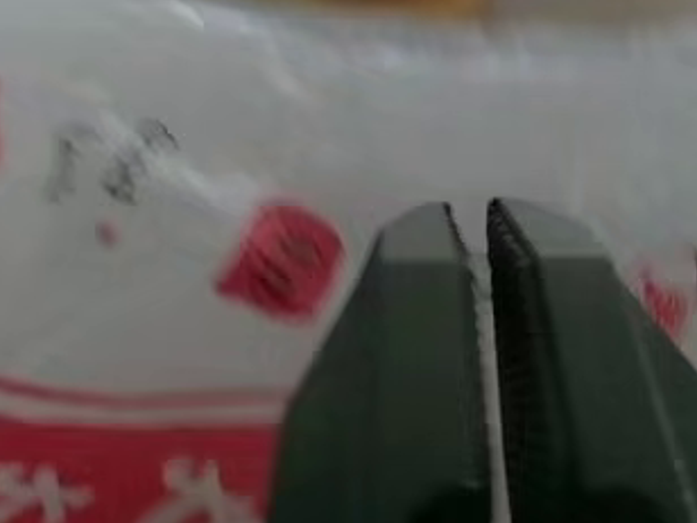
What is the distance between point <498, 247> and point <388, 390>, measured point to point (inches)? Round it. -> 1
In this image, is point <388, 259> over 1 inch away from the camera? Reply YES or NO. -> YES
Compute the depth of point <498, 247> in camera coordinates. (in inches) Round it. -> 3
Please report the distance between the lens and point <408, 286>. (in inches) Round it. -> 3
